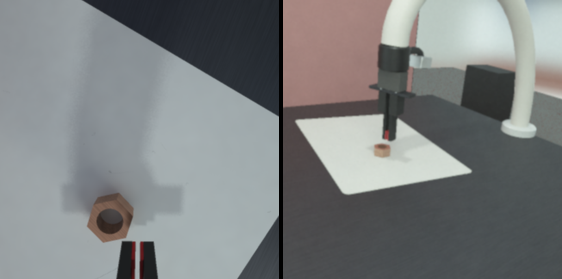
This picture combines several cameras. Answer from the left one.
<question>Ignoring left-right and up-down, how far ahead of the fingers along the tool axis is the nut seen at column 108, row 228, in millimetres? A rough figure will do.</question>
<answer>33 mm.</answer>
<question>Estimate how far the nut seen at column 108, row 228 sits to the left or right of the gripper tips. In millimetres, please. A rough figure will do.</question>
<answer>24 mm to the left.</answer>
